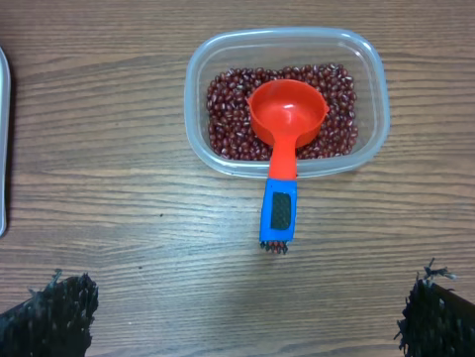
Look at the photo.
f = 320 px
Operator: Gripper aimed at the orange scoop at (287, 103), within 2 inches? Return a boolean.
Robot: True
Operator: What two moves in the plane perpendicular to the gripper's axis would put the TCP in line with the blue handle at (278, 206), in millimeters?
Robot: Right by 15 millimeters / down by 38 millimeters
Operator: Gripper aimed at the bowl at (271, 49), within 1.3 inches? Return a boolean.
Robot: False
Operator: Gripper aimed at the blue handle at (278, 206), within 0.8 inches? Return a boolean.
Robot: False
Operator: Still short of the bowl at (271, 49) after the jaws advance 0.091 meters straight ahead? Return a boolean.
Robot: True
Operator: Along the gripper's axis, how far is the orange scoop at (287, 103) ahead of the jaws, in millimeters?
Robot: 223 millimeters
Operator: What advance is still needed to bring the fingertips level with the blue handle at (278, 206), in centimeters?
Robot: 11.8 centimeters
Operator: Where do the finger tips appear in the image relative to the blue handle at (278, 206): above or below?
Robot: Below
